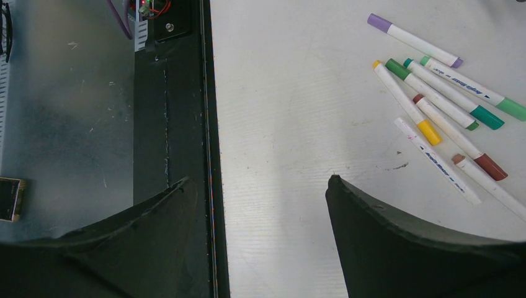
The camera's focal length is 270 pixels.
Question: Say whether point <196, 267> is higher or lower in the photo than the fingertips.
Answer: lower

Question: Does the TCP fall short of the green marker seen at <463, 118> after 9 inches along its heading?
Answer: no

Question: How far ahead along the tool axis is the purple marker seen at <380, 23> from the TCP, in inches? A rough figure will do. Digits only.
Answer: 10

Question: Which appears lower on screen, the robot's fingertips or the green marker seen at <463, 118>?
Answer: the robot's fingertips

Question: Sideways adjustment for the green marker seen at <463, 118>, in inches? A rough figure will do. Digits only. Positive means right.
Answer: 9

